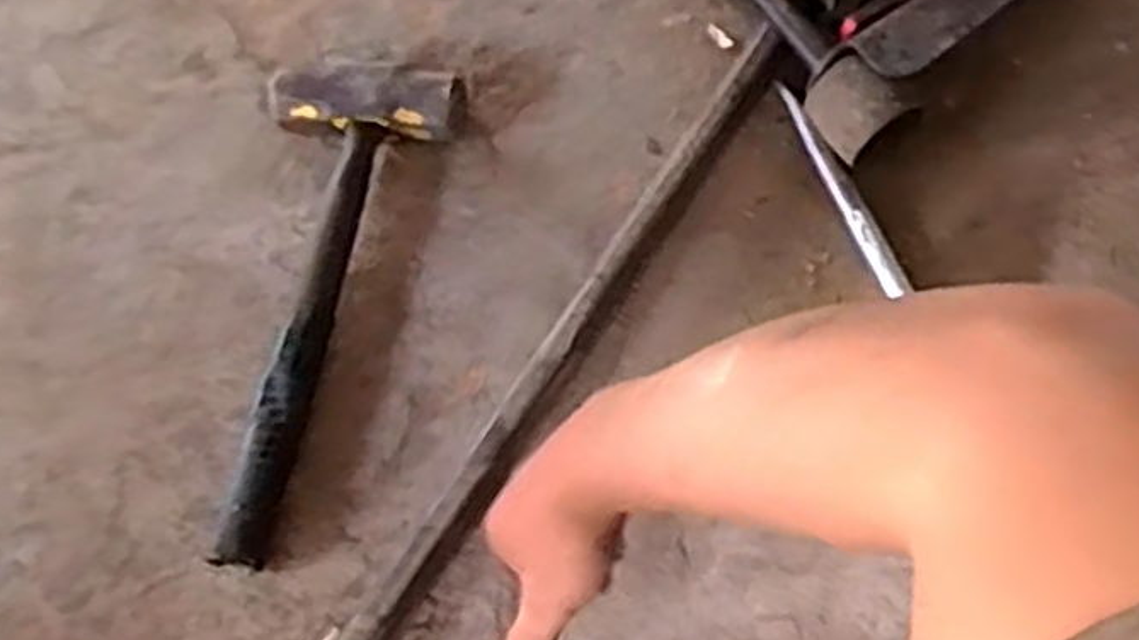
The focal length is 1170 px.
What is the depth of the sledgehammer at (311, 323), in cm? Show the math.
Edges: (323, 64), (259, 569)
Physical size parallel to the image plane ≈ 29.4 cm
Size in the image = √((323 − 259)² + (569 − 64)²) = 509 px
Distance = focal length × physical size / size in the image = 1170 × 29.4 / 509 = 67.6 cm
